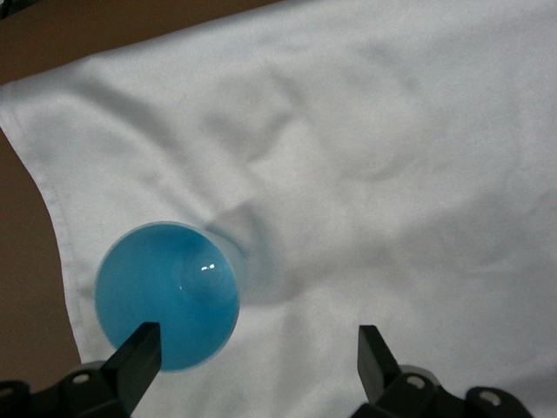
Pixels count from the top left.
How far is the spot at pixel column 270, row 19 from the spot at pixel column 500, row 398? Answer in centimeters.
Straight line: 26.0 cm.
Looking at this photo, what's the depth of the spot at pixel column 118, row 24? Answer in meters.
About 0.261 m.
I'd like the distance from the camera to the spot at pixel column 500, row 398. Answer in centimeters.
Estimated at 9.4 cm.
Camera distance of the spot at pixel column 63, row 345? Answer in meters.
Estimated at 0.258 m.
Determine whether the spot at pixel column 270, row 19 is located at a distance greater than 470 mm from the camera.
no
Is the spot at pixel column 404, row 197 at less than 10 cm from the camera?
no
